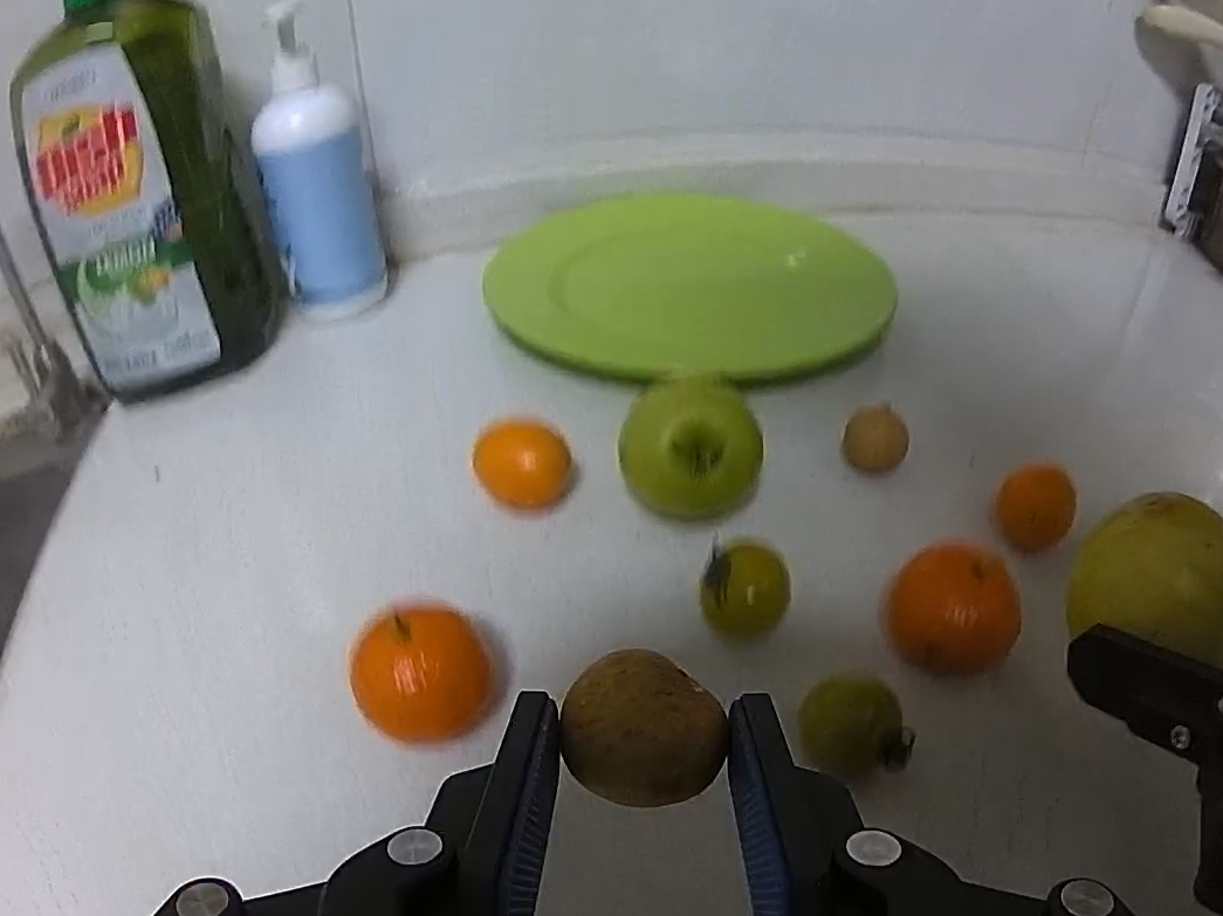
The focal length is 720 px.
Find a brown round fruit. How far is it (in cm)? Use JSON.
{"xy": [644, 727], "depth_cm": 11.1}
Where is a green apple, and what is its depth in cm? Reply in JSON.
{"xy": [688, 445], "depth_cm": 23.4}
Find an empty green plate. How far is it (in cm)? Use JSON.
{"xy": [688, 286], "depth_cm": 38.4}
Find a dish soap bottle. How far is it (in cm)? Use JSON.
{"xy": [143, 194], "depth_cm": 25.4}
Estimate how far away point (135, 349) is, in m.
0.30
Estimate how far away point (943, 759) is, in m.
0.19
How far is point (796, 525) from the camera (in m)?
0.26
